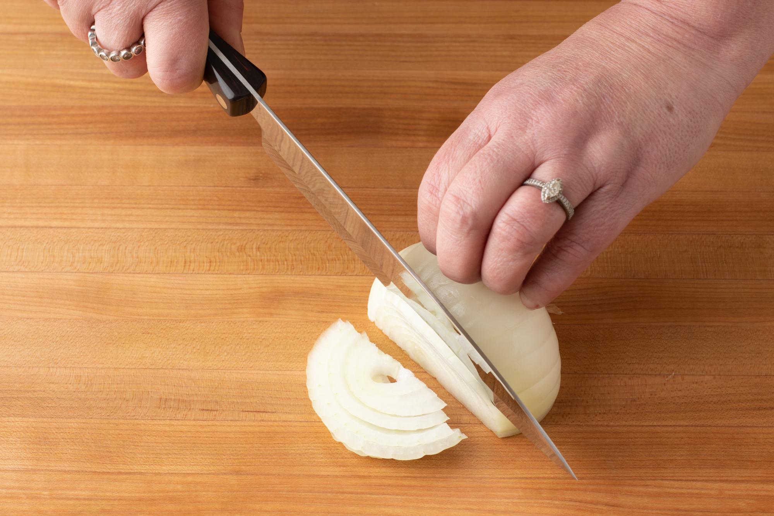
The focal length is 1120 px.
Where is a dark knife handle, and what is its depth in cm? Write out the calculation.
Position in the image: (229, 81)
Opposite edges: (209, 31), (249, 111)
Apparent span = √((249 - 209)² + (111 - 31)²) = 89 px
Real span ≈ 3.3 cm
Depth = focal length × real span / apparent span = 1120 × 3.3 / 89 = 41.5 cm
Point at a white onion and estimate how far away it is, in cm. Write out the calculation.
Position in the image: (489, 330)
Opposite edges: (374, 281), (555, 393)
Apparent span = √((555 - 374)² + (393 - 281)²) = 213 px
Real span ≈ 7.7 cm
Depth = focal length × real span / apparent span = 1120 × 7.7 / 213 = 40.5 cm
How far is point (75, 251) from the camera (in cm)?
45.7
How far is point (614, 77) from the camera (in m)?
0.389
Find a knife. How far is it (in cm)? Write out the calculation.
Position in the image: (343, 212)
Opposite edges: (207, 52), (576, 479)
Apparent span = √((576 - 207)² + (479 - 52)²) = 564 px
Real span ≈ 21.0 cm
Depth = focal length × real span / apparent span = 1120 × 21.0 / 564 = 41.7 cm
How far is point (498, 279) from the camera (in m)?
0.379
